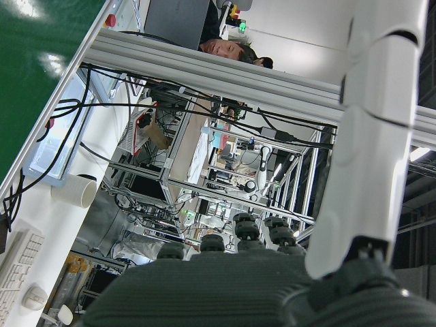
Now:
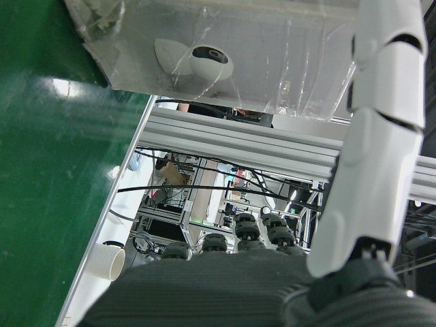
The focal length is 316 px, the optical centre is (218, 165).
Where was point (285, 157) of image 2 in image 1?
[230, 82]
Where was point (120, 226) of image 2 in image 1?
[95, 165]
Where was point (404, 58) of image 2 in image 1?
moved
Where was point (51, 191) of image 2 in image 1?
[3, 44]
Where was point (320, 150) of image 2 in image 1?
[260, 78]
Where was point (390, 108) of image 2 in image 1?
moved
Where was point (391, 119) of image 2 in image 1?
moved
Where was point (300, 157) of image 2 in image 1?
[243, 82]
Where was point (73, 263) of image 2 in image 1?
[26, 121]
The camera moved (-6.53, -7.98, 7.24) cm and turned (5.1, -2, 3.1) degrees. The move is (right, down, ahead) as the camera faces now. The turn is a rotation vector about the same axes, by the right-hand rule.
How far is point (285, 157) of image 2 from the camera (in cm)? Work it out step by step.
Match in image 1: (230, 82)
Lens distortion: small
With the camera's turn undone = (230, 82) rotated by (-5.1, 2, -3.1) degrees = (237, 111)
Disparity in x = 237 - 285 = -48 px
Pixels from centre = 237 - 218 = 19 px
Depth = (focal length * move right - pixels from centre * move ahead) / disparity = (316 * (-6.53) - 19 * 7.24) / (-48) = (-2063.48 - 137.56) / (-48) = -2201.04 / (-48) = 45.9 cm
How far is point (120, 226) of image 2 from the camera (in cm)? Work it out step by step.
Match in image 1: (95, 165)
Lens distortion: small
With the camera's turn undone = (95, 165) rotated by (-5.1, 2, -3.1) degrees = (108, 199)
Disparity in y = 199 - 226 = -27 px
Pixels from centre = 199 - 165 = 34 px
Depth = (focal length * move down - pixels from centre * move ahead) / disparity = (316 * (-7.98) - 34 * 7.24) / (-27) = (-2521.68 - 246.16) / (-27) = -2767.84 / (-27) = 102.5 cm
